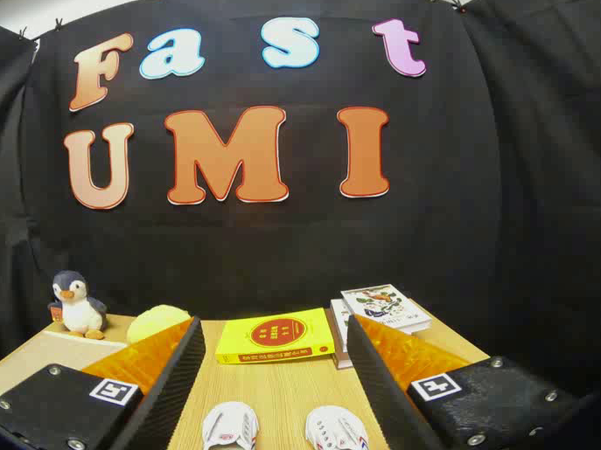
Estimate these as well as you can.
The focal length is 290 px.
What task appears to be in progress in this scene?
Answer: Possibly handling the pair of shoes.
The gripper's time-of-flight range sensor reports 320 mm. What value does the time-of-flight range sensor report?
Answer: The time-of-flight range sensor reports 320 mm.
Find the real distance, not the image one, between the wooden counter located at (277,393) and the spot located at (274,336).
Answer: 16.3 centimetres
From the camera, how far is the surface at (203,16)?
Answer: About 68.9 centimetres.
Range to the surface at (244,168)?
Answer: I'd estimate 78.7 centimetres.
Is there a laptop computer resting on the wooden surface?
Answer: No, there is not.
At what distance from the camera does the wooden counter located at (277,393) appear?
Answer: Somewhere near 47.0 centimetres.
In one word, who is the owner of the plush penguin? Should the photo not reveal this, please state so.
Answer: Unknown
